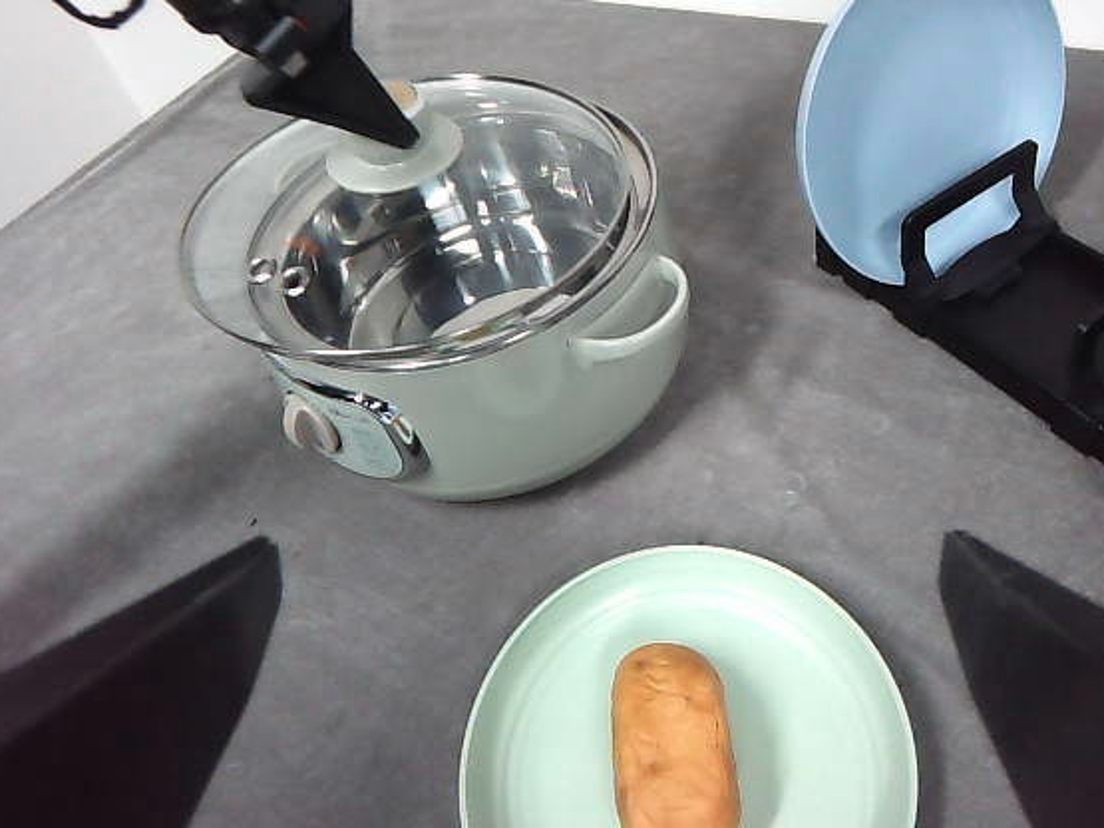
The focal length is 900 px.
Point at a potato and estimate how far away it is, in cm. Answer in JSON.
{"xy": [673, 735], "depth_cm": 36.8}
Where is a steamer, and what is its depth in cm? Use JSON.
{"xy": [496, 373], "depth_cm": 44.2}
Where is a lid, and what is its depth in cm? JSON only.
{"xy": [436, 221], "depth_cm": 60.8}
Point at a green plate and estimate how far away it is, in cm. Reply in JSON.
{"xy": [792, 671], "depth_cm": 42.9}
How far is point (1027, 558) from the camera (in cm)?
45.3
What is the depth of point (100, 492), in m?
0.60
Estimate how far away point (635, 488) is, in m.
0.52
